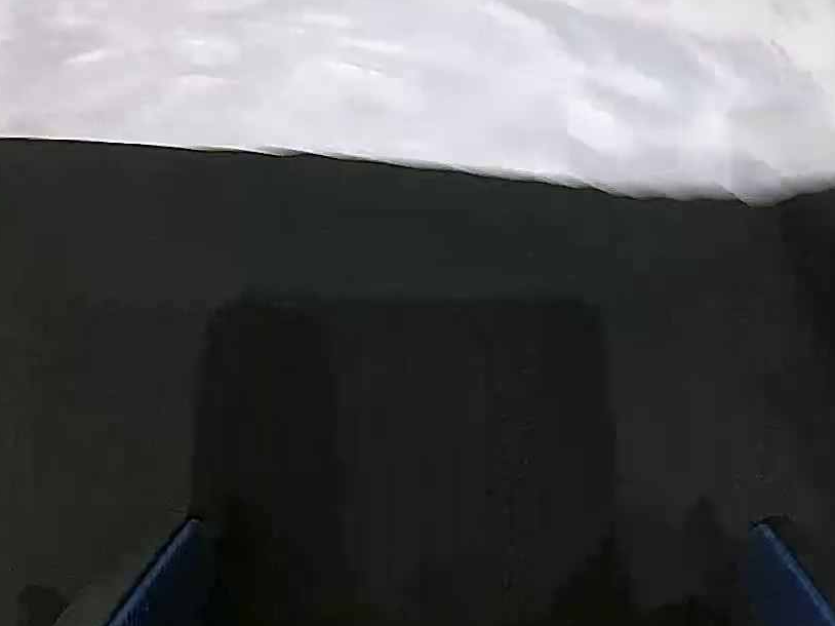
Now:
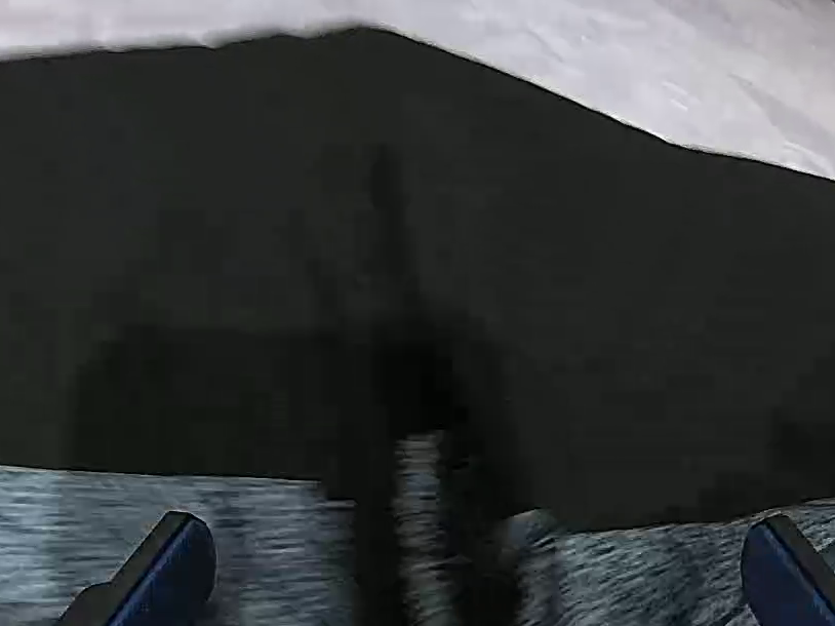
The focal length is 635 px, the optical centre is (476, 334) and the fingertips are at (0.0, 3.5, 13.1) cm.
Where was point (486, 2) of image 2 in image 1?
[125, 30]
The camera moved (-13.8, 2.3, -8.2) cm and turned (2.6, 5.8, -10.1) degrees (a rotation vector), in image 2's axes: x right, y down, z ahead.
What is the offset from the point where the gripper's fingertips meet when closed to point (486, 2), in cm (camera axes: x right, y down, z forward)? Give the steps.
Same point in image 1: (125, 30)
Lens distortion: too large to triangulate
Depth by eye ≈ 27.1 cm
Right of the camera ≈ 0.5 cm
Down from the camera ≈ -15.7 cm
From the fingertips = (right, down, depth) - fingertips = (0.5, -15.7, 27.1) - (0.0, 3.5, 13.1) = (0.5, -19.2, 14.0) cm
Between the fingers? no
